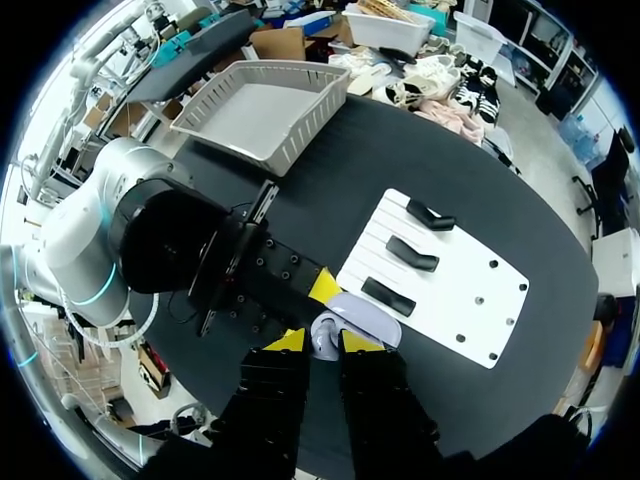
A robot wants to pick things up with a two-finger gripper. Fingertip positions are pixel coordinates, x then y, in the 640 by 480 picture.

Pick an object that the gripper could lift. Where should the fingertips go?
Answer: [[400, 270], [415, 242]]

